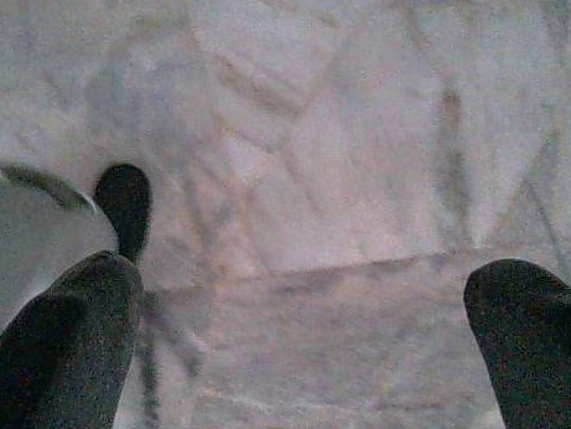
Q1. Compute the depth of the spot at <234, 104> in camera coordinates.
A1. 0.603 meters.

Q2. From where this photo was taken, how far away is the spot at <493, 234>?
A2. 0.672 meters.

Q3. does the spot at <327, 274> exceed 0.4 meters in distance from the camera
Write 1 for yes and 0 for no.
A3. 1

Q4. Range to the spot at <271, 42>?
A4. 0.604 meters.

